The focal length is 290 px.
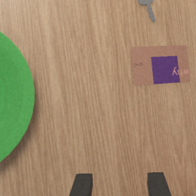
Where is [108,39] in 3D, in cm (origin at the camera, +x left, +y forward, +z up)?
(-1.5, 38.8, 7.9)

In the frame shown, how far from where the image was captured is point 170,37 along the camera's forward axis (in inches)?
15.85

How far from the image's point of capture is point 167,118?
393 mm

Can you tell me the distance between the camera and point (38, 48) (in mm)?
373

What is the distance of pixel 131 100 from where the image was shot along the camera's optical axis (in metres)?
0.386

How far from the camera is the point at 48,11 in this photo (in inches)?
14.90

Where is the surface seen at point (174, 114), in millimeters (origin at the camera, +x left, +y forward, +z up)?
(-108, 395, -23)

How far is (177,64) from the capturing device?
40.0cm

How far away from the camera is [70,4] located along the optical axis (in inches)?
15.10

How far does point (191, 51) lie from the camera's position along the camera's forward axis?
40.6cm

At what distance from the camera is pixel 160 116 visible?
1.283ft
